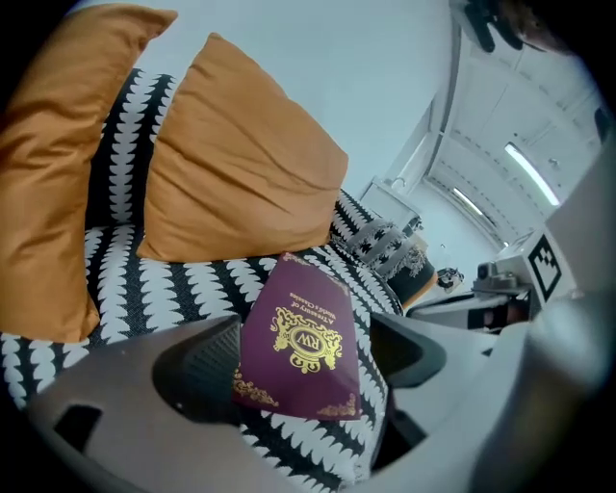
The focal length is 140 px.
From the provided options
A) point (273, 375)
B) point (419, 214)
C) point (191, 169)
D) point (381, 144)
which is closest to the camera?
point (273, 375)

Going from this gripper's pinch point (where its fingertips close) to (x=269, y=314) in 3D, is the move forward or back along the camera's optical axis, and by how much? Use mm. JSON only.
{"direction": "forward", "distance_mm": 43}

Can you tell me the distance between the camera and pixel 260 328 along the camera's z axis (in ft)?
0.44

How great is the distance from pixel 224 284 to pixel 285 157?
245 mm

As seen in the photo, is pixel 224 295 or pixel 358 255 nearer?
pixel 224 295

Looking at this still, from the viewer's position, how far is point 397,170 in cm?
210.2

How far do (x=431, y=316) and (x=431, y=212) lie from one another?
231.78 inches

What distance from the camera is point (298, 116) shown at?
237 mm

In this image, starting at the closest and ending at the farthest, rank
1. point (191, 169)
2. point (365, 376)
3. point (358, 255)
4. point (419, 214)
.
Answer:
point (191, 169), point (365, 376), point (358, 255), point (419, 214)

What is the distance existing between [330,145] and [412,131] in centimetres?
147.1

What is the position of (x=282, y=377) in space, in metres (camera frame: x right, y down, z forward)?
(-0.021, 0.122, 0.106)

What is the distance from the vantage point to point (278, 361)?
0.384 ft

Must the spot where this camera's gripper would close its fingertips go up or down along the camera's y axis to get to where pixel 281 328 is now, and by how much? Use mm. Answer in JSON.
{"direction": "down", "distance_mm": 38}

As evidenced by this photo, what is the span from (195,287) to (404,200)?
4.579 feet

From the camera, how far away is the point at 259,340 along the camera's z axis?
0.12 meters

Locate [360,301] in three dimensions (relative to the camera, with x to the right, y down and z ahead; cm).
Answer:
(13.8, 14.2, 34.1)

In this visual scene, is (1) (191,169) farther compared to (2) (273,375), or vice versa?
(1) (191,169)

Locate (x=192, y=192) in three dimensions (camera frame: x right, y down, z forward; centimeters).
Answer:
(-15.6, -7.4, 16.3)

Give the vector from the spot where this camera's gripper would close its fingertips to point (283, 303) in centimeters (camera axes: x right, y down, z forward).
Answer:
(-3.6, 2.0, 6.4)

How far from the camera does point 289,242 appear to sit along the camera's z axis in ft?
1.08

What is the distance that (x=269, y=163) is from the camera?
0.746 feet

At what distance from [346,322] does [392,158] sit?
154.4 cm

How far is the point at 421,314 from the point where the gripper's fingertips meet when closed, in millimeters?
109

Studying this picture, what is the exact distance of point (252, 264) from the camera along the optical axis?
0.27m

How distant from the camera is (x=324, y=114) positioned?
452mm

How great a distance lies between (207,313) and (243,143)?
0.793 feet
